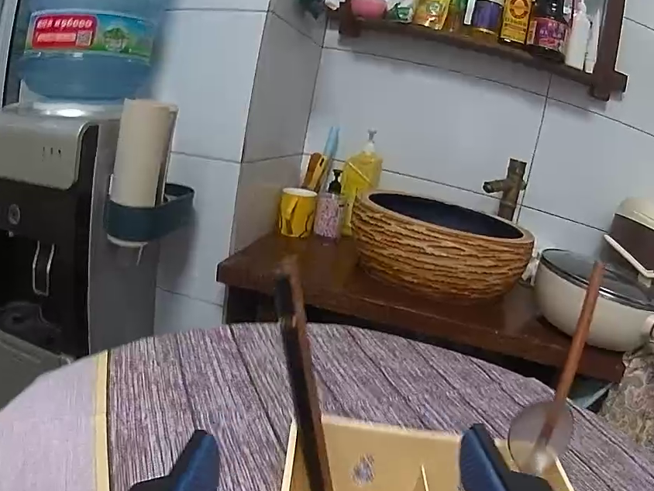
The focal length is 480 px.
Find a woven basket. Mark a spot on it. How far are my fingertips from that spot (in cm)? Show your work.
Where the fingertips would meet: pixel (337, 435), depth ≈ 13.1 cm
Woven basket: pixel (438, 261), depth ≈ 81.1 cm
Ahead = object depth - fingertip depth = 81.1 - 13.1 = 68.0 cm
Right of the fingertips ≈ 17.3 cm
Down from the fingertips ≈ -12.1 cm
Straight-line distance = sqrt(ahead^2 + right^2 + down^2) = sqrt(68.0^2 + 17.3^2 + (-12.1)^2) = 71.2 cm
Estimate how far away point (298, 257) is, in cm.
96.5
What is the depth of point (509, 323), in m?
0.838
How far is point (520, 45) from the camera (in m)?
0.929
